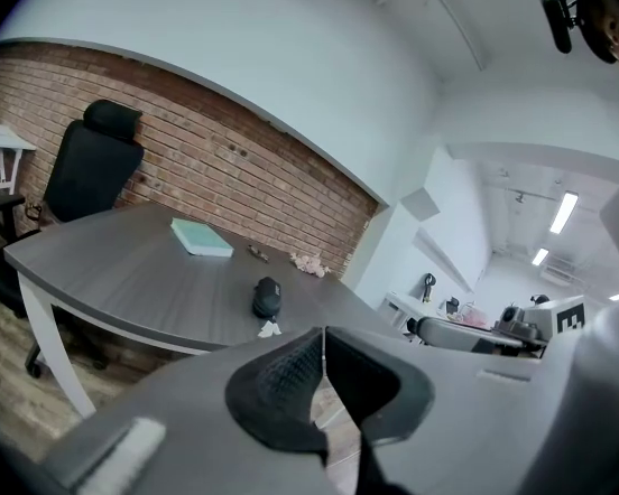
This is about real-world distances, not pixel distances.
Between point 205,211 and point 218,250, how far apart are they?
1.411 feet

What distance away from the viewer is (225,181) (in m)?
0.86

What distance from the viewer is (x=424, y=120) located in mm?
1129

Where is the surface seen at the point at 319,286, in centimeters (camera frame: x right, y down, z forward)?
(4.5, 18.8, 80.7)

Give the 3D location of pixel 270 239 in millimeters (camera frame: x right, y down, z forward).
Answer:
(-246, -53, 1068)

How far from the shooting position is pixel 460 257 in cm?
229.5

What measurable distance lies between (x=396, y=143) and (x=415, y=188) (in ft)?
1.28

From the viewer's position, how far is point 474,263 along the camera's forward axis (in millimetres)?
2944

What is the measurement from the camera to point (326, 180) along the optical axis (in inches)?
43.29

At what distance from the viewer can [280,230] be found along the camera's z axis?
3.536ft

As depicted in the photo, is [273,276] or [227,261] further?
[273,276]

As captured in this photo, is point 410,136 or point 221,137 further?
point 410,136

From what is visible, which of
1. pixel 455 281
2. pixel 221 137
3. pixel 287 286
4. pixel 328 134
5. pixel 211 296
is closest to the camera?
pixel 211 296

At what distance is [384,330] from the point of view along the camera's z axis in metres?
0.62

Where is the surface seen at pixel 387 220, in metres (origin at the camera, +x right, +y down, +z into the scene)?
(0.604, -0.215, 1.224)

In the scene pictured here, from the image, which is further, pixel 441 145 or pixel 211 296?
pixel 441 145

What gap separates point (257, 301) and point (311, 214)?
835mm

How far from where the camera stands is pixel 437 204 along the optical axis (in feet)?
3.81

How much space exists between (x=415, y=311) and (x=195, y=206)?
1.76 m

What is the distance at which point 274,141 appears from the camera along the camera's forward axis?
34.98 inches

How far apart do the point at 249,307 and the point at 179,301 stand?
163 millimetres

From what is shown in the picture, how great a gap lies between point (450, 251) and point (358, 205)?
1.89 meters

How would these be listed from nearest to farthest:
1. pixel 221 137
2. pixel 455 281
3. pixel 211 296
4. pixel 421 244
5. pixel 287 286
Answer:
pixel 211 296 < pixel 287 286 < pixel 221 137 < pixel 421 244 < pixel 455 281
